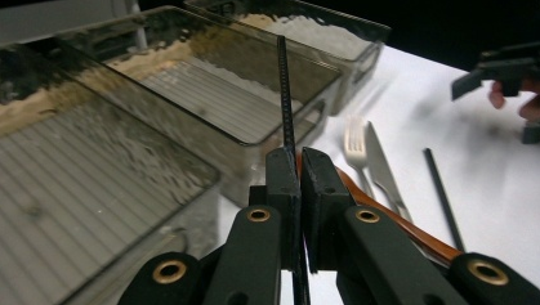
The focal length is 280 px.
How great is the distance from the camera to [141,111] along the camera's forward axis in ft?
0.842

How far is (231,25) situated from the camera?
0.366 meters

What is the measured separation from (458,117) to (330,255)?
400mm

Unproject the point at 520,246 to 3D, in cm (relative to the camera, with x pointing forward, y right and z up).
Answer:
(24.7, 22.3, -8.4)

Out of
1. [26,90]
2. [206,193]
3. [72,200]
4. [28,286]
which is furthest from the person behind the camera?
[26,90]

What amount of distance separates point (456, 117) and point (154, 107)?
0.388m

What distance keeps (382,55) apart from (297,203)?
50.7 centimetres

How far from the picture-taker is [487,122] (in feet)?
1.261

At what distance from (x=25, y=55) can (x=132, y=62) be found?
0.114m

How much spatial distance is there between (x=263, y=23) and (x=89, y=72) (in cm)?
32.9

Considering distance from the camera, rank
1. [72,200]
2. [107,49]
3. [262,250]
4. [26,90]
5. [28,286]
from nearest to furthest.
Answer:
[262,250]
[28,286]
[72,200]
[26,90]
[107,49]

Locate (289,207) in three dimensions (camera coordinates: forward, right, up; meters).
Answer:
(0.077, 0.005, -0.015)

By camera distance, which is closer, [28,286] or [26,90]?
[28,286]

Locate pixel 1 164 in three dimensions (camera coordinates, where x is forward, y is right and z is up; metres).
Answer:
(0.250, -0.241, -0.010)

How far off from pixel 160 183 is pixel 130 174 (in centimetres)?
4.0

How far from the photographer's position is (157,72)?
0.390 m

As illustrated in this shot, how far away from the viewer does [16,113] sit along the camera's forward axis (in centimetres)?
27.9

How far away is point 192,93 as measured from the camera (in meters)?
0.362

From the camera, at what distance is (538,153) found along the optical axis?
34.6cm

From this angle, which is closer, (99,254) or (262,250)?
(262,250)

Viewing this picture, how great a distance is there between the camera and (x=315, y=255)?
0.261ft

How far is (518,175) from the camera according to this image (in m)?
0.313
